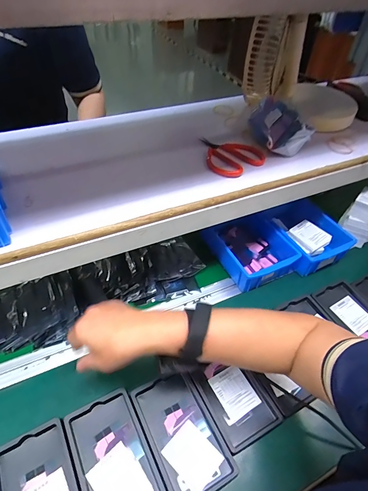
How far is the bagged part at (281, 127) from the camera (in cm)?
54.1
